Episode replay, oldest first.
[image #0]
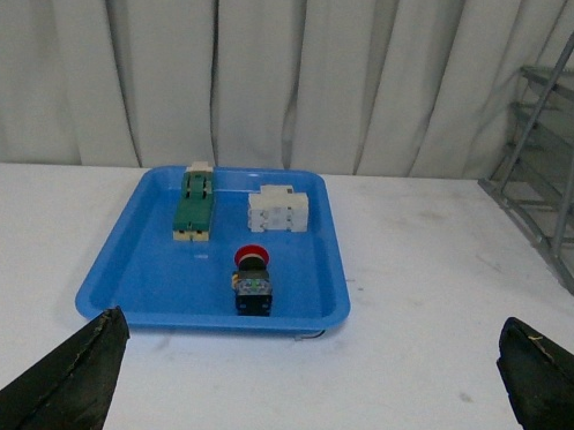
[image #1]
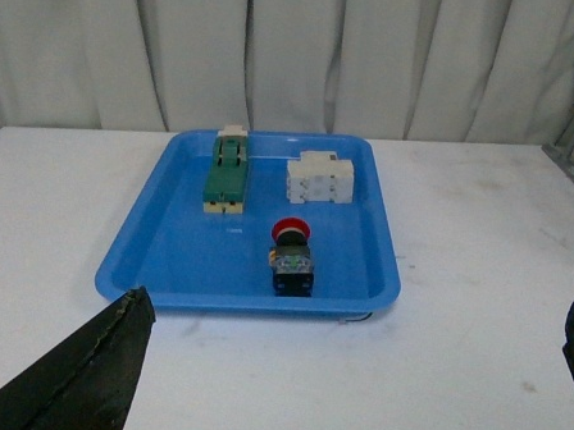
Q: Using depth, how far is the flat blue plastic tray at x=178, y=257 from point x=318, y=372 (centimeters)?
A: Around 18.8 centimeters.
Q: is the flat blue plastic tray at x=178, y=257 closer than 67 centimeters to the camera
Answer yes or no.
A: Yes
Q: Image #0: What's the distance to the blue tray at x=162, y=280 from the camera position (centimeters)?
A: About 50.0 centimeters.
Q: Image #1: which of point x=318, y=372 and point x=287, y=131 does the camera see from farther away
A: I think point x=287, y=131.
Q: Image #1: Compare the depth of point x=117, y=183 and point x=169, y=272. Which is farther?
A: I think point x=117, y=183.
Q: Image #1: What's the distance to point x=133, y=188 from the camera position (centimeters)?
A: The depth is 62.1 centimeters.
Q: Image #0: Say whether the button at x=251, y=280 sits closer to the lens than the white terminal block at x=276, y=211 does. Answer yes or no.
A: Yes
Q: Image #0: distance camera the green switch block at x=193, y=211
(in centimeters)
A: The green switch block at x=193, y=211 sits about 57.0 centimeters away.
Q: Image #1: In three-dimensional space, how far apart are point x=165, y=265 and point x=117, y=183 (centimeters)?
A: About 18.1 centimeters apart.
